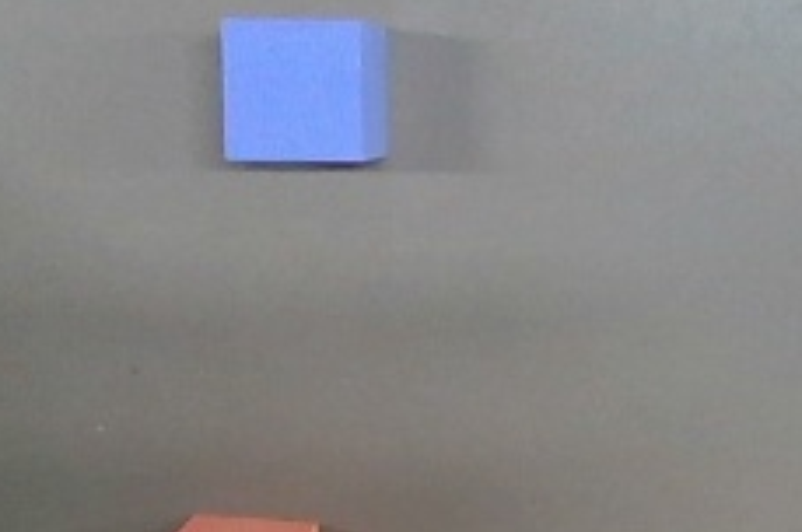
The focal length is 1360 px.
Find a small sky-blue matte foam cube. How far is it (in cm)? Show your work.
Location: (306, 82)
Endpoints: (304, 19), (304, 162)
Size in the image = 162 - 19 = 143 px
True size ~ 6.0 cm
Depth = focal length * true size / size in the image = 1360 * 6.0 / 143 = 57.1 cm
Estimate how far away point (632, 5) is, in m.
0.625
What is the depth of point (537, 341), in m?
0.655
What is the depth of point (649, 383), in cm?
65.6
